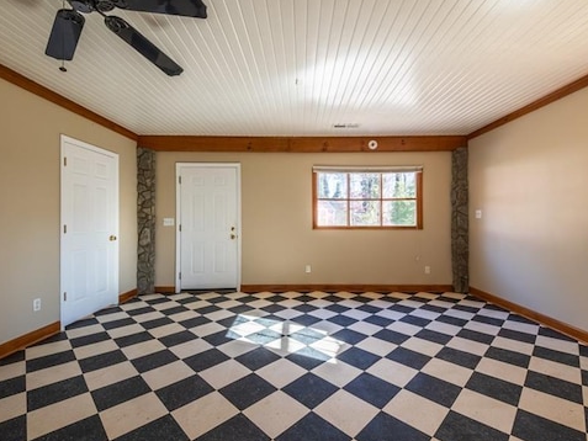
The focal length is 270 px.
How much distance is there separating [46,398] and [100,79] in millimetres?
2626

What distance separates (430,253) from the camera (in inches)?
169

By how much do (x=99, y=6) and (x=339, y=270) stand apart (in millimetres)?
3928

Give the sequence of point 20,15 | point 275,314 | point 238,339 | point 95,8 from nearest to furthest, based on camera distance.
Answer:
1. point 95,8
2. point 20,15
3. point 238,339
4. point 275,314

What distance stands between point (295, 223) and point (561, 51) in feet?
11.3

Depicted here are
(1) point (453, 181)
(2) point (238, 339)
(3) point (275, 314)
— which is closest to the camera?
(2) point (238, 339)

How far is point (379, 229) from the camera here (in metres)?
4.35

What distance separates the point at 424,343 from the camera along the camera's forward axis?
2.57 metres

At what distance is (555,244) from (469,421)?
91.7 inches

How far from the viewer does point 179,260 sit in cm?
438

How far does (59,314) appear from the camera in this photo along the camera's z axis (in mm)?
2993

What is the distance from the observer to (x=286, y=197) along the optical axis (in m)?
4.41

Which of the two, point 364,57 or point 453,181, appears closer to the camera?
point 364,57

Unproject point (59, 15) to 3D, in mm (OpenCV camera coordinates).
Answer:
(-1258, -1109, 1515)

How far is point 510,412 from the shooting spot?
1.65 meters

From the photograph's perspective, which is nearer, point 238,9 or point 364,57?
point 238,9

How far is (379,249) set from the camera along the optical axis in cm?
435

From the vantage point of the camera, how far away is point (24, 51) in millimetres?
2227

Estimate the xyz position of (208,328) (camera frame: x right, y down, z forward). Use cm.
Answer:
(-90, 115, 297)

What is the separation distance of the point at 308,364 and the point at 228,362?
656mm

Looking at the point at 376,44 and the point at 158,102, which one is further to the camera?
the point at 158,102

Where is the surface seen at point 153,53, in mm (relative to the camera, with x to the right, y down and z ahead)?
(-921, -1105, 1834)

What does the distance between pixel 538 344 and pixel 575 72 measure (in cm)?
252
